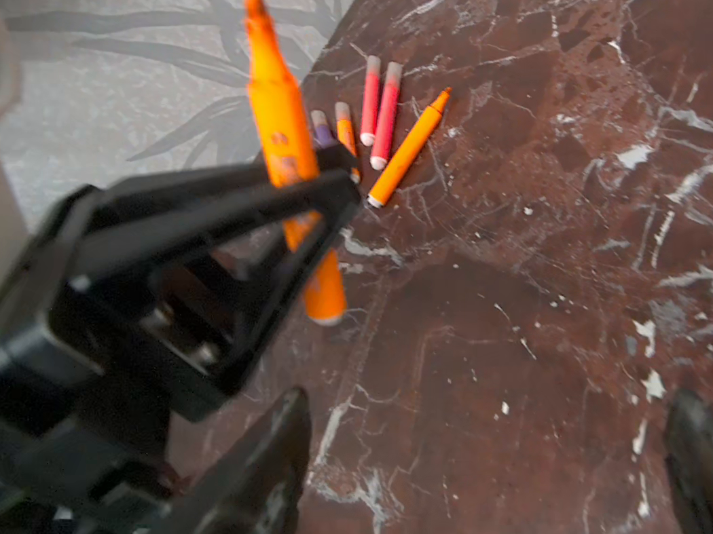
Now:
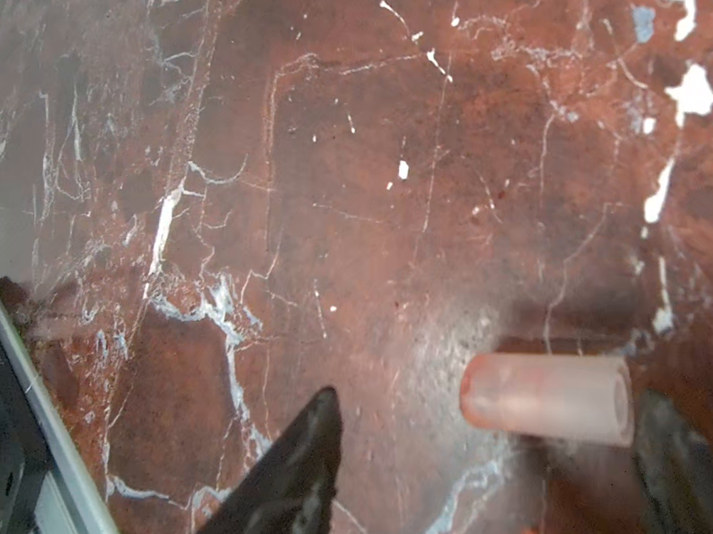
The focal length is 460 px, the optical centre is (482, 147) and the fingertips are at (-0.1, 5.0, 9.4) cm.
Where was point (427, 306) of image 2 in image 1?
[516, 497]
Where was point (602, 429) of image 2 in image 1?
out of view
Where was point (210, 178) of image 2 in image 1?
[372, 398]
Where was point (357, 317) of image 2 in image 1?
[471, 503]
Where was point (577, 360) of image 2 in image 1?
[600, 532]
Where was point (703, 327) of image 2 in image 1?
[662, 514]
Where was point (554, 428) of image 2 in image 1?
out of view
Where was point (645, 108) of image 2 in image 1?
[632, 390]
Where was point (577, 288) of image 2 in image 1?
[601, 489]
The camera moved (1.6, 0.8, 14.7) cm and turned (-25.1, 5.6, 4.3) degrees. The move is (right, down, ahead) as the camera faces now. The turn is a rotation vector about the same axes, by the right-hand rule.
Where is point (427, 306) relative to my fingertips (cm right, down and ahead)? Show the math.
In image 1: (516, 497)
Lens distortion: small, but non-square pixels can throw off triangulation
Depth ≈ 12.9 cm
Right of the camera ≈ -1.5 cm
Down from the camera ≈ 4.2 cm
From the fingertips = (right, down, depth) - fingertips = (-1.5, 4.2, 12.9) - (-0.1, 5.0, 9.4) = (-1.4, -0.8, 3.5) cm
Between the fingers? no
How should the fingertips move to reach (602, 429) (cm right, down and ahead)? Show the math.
In image 1: out of view, so can't triangulate
Depth ≈ 9.2 cm
Right of the camera ≈ 2.4 cm
Down from the camera ≈ 5.3 cm
From the fingertips = (right, down, depth) - fingertips = (2.4, 5.3, 9.2) - (-0.1, 5.0, 9.4) = (2.5, 0.3, -0.2) cm
Between the fingers? maybe
